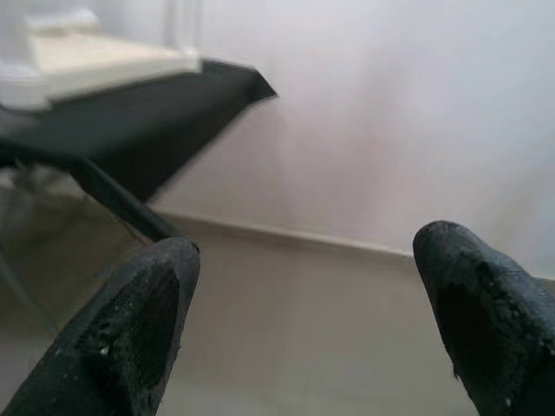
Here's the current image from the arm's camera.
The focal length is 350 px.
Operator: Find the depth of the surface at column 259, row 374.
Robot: approx. 89.4 cm
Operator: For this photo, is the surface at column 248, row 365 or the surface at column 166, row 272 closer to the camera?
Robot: the surface at column 166, row 272
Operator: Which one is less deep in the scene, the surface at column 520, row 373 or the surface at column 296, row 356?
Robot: the surface at column 520, row 373
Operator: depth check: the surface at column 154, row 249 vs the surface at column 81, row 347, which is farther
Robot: the surface at column 154, row 249
